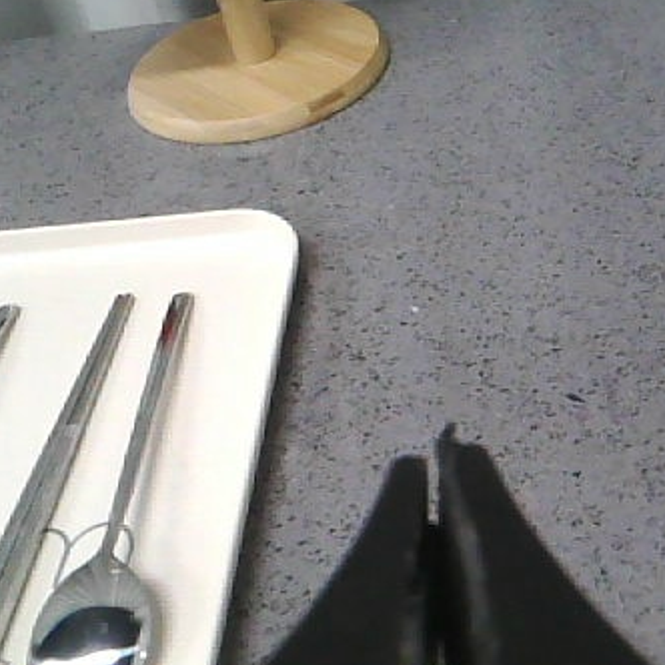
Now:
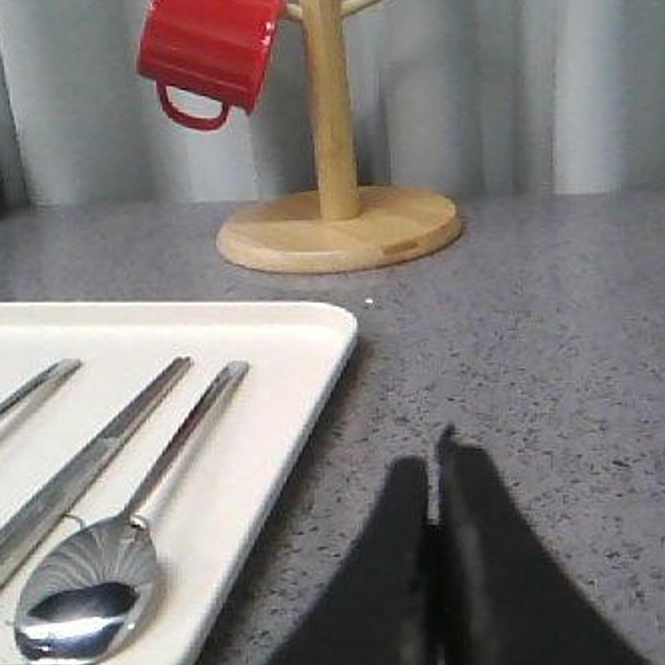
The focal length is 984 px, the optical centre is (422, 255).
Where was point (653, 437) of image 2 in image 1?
[605, 358]
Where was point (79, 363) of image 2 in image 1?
[17, 310]
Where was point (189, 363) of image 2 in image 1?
[131, 302]
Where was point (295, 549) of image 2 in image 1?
[277, 548]
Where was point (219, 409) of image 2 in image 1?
[175, 364]
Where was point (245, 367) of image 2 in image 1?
[191, 302]
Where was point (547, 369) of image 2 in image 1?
[495, 269]
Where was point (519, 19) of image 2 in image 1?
out of view
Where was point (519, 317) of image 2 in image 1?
[461, 192]
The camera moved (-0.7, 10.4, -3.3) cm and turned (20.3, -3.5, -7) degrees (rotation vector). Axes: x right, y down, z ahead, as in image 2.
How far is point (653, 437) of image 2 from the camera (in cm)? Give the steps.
Same point in image 1: (605, 358)
Lens distortion: small
Without the rotation = (605, 358) rotated by (-20.3, 3.5, 7) degrees = (654, 774)
Shift in y = 774 - 437 = 337 px
Pixels from centre = 774 - 255 = 519 px
Depth = (focal length * move down - pixels from centre * move ahead) / shift = (984 * 10.4 - 519 * (-3.3)) / 337 = (10233.6 - (-1712.7)) / 337 = 11946.3 / 337 = 35.4 cm
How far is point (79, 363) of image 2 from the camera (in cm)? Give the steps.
Same point in image 1: (17, 310)
Lens distortion: small
Without the rotation = (17, 310) rotated by (-20.3, 3.5, 7) degrees = (32, 624)
Shift in y = 624 - 363 = 261 px
Pixels from centre = 624 - 255 = 369 px
Depth = (focal length * move down - pixels from centre * move ahead) / shift = (984 * 10.4 - 369 * (-3.3)) / 261 = (10233.6 - (-1217.7)) / 261 = 11451.3 / 261 = 43.9 cm
